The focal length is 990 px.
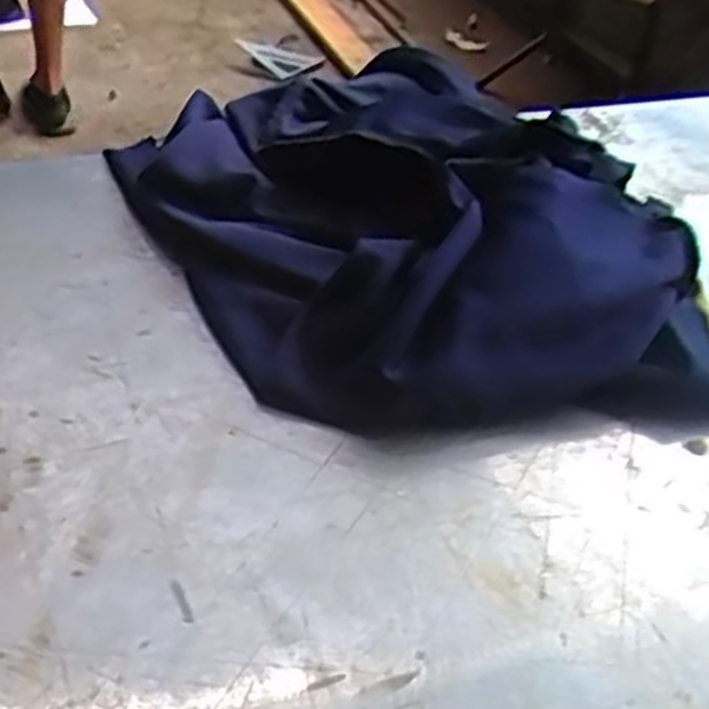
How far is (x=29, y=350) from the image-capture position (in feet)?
1.393

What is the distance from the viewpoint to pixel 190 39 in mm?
2708

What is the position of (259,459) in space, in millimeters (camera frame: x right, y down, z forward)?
(-38, 41, 390)

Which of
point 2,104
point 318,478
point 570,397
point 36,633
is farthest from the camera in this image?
point 2,104

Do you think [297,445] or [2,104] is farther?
[2,104]

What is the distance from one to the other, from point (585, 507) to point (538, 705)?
9.3 cm

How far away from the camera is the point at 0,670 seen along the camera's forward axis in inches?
11.98

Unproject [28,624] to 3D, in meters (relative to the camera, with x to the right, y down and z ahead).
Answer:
(-0.106, 0.088, 0.318)

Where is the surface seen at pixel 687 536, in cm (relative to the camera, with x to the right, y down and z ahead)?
(12.9, 7.1, 38.4)

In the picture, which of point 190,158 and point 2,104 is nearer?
point 190,158

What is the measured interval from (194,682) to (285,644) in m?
0.032

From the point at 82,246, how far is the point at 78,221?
0.022m

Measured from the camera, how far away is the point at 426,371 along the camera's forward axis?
393mm

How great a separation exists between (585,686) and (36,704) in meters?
0.175

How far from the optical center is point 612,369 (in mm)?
427

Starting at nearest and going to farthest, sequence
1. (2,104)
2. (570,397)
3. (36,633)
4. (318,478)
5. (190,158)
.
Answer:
1. (36,633)
2. (318,478)
3. (570,397)
4. (190,158)
5. (2,104)

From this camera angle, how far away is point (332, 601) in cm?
33.7

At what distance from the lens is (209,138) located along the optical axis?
1.694 feet

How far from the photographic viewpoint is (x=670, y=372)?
0.431 metres

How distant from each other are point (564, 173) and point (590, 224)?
2.9 centimetres

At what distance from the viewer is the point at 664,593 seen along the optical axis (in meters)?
0.361

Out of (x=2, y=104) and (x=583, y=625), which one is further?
(x=2, y=104)

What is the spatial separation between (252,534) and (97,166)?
28.2 centimetres
